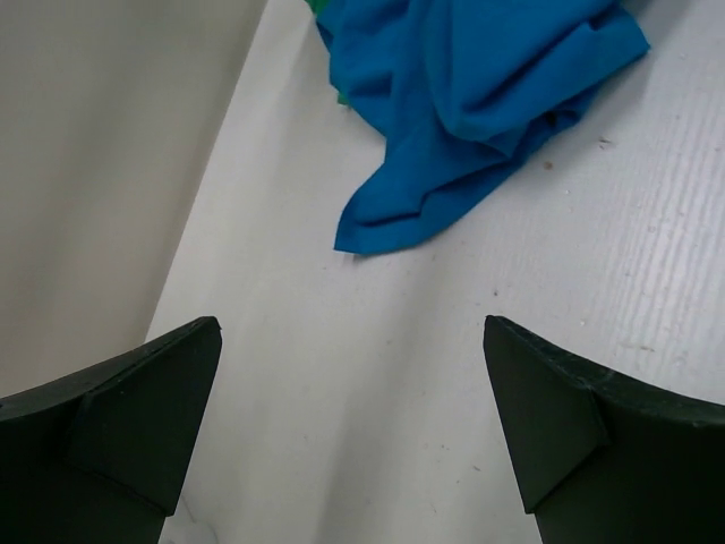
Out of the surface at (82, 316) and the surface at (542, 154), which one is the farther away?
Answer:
surface at (82, 316)
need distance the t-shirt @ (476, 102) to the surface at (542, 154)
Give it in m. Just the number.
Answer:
0.049
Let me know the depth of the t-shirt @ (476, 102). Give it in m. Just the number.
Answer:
0.206
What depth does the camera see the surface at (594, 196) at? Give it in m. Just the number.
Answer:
0.203
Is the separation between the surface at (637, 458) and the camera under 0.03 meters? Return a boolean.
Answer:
false
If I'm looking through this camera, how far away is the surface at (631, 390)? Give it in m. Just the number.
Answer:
0.081
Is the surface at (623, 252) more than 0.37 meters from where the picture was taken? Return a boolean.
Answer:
false
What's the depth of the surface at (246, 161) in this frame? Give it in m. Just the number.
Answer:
0.503
